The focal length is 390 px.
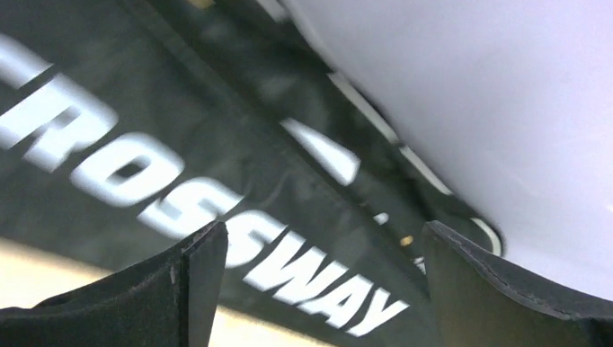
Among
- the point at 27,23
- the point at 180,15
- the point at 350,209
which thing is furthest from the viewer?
the point at 350,209

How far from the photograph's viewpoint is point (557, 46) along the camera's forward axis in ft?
0.750

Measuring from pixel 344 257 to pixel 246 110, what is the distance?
144 mm

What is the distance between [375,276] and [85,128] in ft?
0.812

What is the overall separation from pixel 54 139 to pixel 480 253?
246mm

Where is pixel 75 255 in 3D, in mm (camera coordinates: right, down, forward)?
(-160, 57, 276)

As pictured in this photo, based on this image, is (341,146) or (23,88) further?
(341,146)

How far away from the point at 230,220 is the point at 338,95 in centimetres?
13.7

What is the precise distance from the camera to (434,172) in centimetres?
38.4

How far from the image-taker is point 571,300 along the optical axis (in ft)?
0.232

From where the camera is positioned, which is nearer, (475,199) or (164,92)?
(164,92)

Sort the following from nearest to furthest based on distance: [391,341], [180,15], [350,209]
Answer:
[180,15] < [350,209] < [391,341]

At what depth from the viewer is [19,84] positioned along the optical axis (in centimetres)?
22.7

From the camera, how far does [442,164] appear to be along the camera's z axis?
0.378 m

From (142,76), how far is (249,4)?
101 millimetres

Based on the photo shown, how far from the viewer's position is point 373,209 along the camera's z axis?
343mm

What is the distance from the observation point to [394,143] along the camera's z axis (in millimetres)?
355

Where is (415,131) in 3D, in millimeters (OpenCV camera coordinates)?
(103, -39, 363)

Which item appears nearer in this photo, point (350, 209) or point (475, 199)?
point (350, 209)

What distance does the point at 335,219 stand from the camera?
0.316 m

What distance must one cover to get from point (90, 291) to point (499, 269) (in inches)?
3.71

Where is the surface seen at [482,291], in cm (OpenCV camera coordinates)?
(4.1, 2.8, 8.8)

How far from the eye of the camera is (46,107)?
23.4 cm
